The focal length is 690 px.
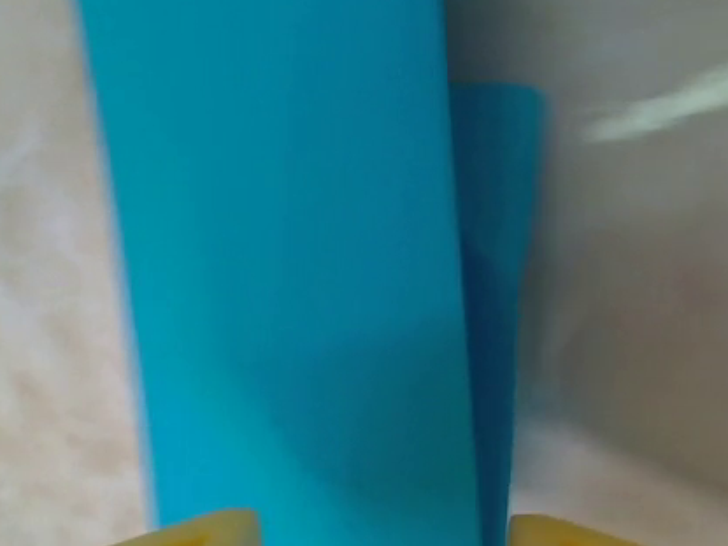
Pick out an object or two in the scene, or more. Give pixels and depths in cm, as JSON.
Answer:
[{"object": "sheet", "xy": [297, 304], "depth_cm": 11.3}]

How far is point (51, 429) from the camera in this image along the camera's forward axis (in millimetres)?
231

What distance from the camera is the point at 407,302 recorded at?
99 mm

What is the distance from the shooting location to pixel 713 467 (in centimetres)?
9.6

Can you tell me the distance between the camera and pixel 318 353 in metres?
0.11

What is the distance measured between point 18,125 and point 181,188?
0.255 ft

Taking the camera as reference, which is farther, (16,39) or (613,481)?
(16,39)

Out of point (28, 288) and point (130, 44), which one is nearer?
point (130, 44)

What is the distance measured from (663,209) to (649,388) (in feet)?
0.09

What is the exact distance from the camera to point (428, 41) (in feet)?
0.29

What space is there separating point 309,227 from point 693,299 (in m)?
0.06

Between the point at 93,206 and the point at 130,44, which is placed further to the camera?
the point at 93,206

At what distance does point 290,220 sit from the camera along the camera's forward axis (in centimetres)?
11.1

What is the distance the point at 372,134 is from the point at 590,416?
5.4 centimetres

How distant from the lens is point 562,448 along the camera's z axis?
11.1cm

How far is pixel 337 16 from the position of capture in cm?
9.5

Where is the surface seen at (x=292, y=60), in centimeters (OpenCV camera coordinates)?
(-1.0, -3.1, 10.2)

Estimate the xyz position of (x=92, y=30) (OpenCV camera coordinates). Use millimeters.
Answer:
(-52, -46, 134)
